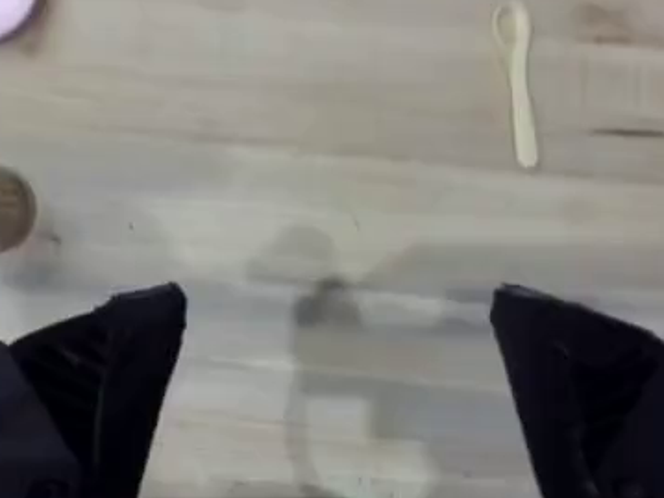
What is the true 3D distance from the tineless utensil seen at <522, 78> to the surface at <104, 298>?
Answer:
313 millimetres
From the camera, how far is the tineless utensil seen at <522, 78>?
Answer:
445 millimetres
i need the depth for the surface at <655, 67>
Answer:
445 millimetres
